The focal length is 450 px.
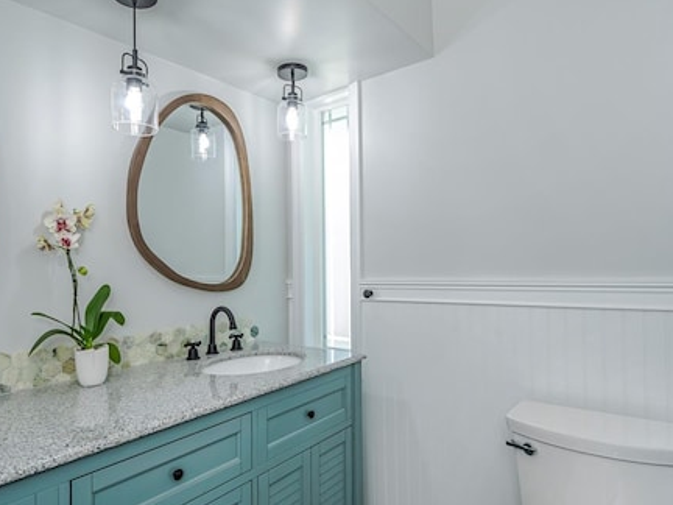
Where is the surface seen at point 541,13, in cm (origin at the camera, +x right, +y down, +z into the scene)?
(73, -85, 170)

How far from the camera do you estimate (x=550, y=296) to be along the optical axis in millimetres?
1641

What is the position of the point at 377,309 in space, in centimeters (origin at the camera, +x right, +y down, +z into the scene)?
(18, 26, 205)

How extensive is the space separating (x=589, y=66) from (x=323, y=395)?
1.47m

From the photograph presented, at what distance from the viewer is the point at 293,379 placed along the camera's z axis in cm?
149

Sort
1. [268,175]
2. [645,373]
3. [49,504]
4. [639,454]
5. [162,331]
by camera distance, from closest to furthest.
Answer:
[49,504] → [639,454] → [645,373] → [162,331] → [268,175]

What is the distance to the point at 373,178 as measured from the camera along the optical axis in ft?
6.79

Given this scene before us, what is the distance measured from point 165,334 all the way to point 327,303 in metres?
0.90

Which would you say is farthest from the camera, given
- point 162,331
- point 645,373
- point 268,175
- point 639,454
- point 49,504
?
point 268,175

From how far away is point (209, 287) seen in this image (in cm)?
197

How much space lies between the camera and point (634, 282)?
1.50 meters

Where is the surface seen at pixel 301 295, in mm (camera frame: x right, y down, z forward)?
(-193, 230, 2389)

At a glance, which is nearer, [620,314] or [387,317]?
[620,314]

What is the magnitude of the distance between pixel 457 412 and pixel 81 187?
64.5 inches

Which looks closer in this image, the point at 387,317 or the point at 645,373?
the point at 645,373

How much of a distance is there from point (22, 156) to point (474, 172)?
1.59m

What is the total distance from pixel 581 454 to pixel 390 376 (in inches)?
31.6

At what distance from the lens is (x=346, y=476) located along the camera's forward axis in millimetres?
1760

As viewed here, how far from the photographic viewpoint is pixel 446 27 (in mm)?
1891

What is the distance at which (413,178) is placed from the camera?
196 centimetres

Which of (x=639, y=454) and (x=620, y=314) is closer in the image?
(x=639, y=454)

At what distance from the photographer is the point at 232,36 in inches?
65.3

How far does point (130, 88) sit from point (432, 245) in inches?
49.7
